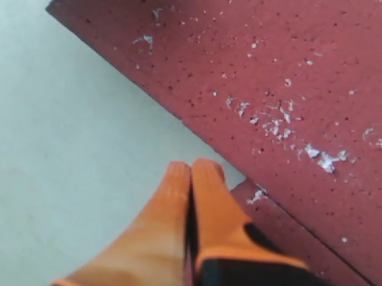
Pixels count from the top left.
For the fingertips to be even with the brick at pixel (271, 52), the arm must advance 2.3 inches.
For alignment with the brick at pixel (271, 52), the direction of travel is right.
